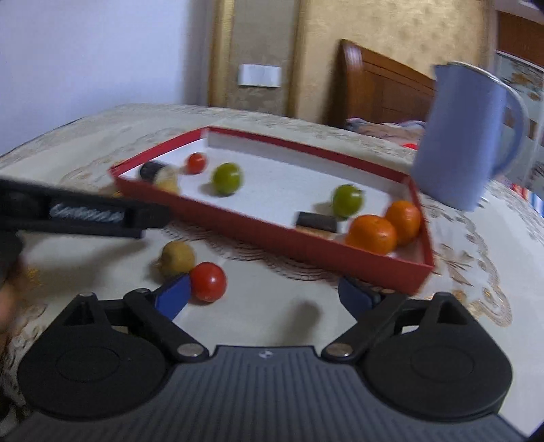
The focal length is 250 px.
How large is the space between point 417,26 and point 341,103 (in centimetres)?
95.9

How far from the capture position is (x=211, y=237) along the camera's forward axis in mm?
217

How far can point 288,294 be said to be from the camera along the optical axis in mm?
175

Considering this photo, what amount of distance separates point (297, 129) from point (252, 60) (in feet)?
1.81

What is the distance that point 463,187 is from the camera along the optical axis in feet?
1.01

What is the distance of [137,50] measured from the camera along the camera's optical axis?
28.90 inches

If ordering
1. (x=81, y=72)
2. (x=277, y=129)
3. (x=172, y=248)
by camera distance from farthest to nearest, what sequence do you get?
(x=81, y=72) → (x=277, y=129) → (x=172, y=248)

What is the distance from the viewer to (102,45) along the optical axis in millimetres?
643

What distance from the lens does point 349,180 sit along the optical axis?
334 millimetres

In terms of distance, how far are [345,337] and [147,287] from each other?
0.15 metres

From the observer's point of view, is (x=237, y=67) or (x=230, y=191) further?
(x=237, y=67)

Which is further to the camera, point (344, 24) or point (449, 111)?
point (344, 24)

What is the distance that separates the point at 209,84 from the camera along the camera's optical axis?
867 mm

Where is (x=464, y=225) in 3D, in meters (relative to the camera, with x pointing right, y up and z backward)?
(0.286, -0.014, -0.280)

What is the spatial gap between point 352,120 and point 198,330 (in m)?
1.15

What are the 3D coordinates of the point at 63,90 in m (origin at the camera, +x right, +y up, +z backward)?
(-0.765, 0.474, -0.647)

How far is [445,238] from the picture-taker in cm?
24.7
